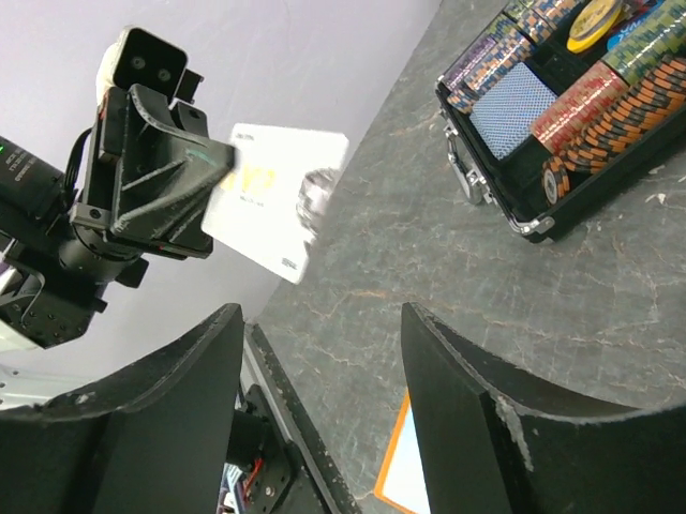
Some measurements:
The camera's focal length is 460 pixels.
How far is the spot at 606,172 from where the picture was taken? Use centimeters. 32.1 cm
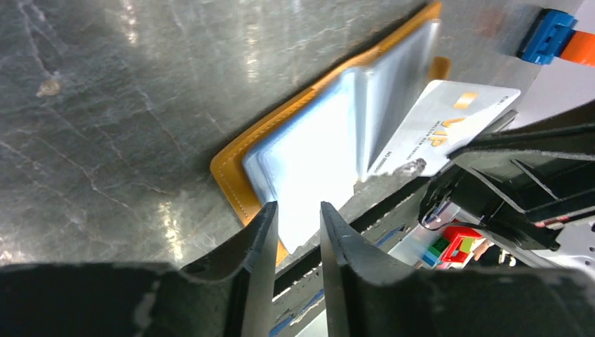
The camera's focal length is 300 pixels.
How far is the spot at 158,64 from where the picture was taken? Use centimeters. 8.9 cm
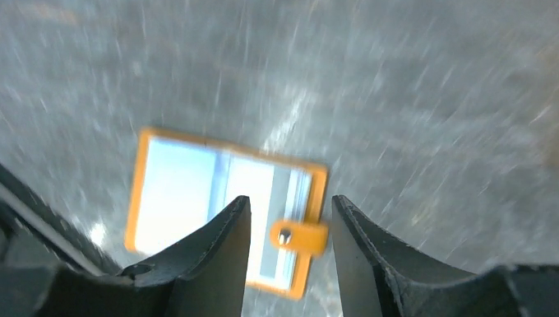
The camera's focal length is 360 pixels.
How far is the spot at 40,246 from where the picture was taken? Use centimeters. 35.3 cm
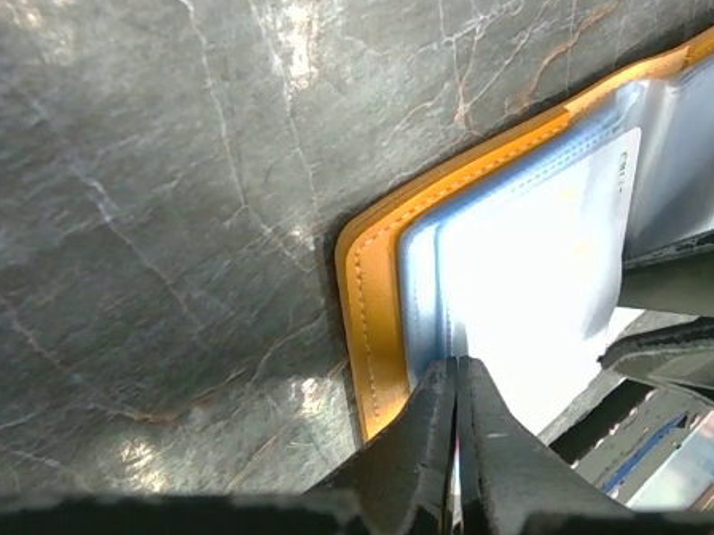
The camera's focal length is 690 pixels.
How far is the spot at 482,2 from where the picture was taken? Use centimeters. 11.0 cm
